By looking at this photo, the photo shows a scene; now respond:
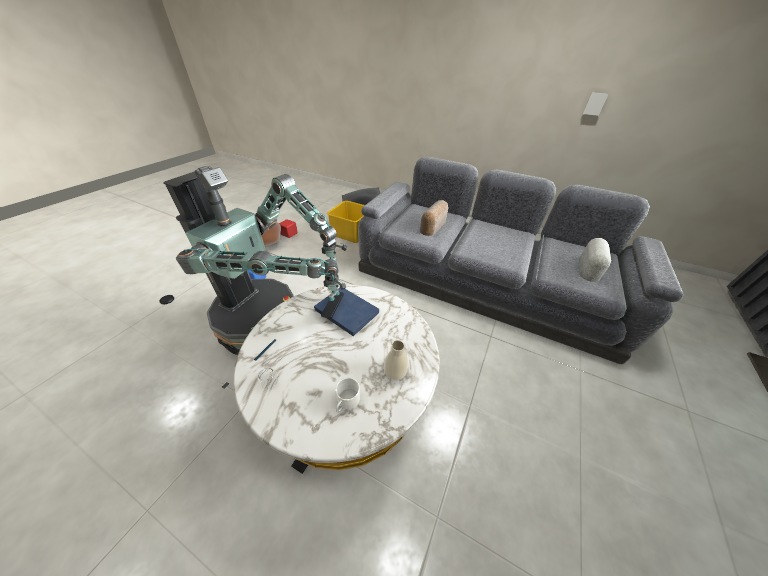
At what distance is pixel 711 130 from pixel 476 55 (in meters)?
1.971

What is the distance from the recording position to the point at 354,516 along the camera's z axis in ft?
4.287

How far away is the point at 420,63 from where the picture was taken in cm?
282.0

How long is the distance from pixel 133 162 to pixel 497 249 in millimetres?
5465

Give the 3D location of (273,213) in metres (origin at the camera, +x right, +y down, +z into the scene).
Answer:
(-0.635, -0.428, 1.619)

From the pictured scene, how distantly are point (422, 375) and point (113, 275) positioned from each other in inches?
114.14

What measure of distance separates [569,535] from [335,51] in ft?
14.393

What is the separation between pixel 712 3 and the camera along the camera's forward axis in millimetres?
1876

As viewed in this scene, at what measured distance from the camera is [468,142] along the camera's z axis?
3038 mm

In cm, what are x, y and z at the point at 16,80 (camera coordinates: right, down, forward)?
(-414.6, -234.1, 318.0)

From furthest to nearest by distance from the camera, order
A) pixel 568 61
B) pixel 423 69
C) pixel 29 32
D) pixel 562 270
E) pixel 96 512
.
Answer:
1. pixel 29 32
2. pixel 423 69
3. pixel 568 61
4. pixel 562 270
5. pixel 96 512

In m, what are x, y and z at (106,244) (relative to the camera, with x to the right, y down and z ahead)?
(-2.818, -0.442, 2.862)

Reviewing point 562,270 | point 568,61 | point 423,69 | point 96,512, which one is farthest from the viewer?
point 423,69

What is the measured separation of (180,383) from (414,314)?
152.8cm

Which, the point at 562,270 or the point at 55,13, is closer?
the point at 562,270

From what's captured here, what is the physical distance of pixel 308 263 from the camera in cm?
131.4

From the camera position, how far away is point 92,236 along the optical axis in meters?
2.962

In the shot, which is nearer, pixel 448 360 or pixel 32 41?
pixel 448 360

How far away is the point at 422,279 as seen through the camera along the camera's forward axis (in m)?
2.323

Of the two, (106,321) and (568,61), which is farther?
(568,61)

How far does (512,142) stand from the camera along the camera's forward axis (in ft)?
9.361

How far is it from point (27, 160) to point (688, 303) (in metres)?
7.254

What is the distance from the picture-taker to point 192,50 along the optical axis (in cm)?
396.5
